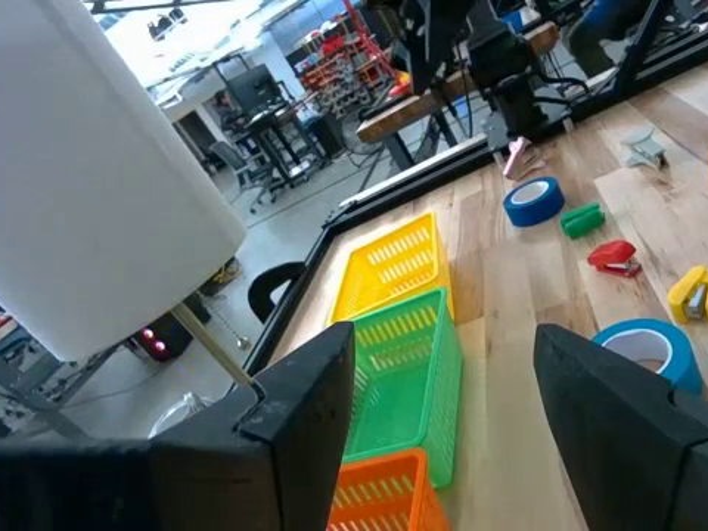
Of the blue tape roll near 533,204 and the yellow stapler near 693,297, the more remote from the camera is the blue tape roll.
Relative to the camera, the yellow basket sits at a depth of 55 centimeters.
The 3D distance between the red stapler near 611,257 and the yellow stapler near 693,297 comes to 8 centimeters.
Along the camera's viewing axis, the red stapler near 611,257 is 37 centimeters out.
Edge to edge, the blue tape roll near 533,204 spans 6 centimeters.
